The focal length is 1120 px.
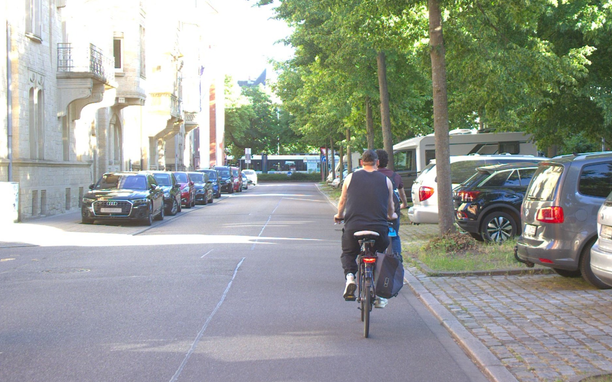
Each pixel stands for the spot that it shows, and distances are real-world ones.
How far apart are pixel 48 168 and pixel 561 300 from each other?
2317 centimetres

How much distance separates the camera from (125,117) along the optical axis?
47385 millimetres

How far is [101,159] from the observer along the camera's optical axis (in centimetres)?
4120

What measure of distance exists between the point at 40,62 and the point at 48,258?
14.4 meters

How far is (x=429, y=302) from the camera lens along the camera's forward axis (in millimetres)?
13065

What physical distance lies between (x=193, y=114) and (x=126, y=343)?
178 feet

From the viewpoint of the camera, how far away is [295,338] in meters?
10.2

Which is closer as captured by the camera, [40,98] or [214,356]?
[214,356]

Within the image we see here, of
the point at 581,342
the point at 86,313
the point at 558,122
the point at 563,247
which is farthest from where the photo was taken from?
the point at 558,122

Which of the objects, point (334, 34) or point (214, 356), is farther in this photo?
point (334, 34)

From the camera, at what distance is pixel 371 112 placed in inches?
1816

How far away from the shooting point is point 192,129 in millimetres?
74544

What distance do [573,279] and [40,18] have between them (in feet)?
73.7

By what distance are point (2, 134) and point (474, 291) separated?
19.5m

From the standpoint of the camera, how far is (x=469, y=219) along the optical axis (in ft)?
70.3

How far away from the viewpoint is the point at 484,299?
42.3 ft

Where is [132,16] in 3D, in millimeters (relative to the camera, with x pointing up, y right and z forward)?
(7076, -7090, 45913)

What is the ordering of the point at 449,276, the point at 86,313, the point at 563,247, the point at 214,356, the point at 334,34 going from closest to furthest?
the point at 214,356 → the point at 86,313 → the point at 563,247 → the point at 449,276 → the point at 334,34

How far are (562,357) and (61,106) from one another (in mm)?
28137

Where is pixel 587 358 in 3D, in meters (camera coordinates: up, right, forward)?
(-1.32, 2.22, 8.87)

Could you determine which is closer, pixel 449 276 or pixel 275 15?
pixel 449 276

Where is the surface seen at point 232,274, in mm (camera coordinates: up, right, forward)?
(-1152, -1016, 15598)

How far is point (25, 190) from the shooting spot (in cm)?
3027
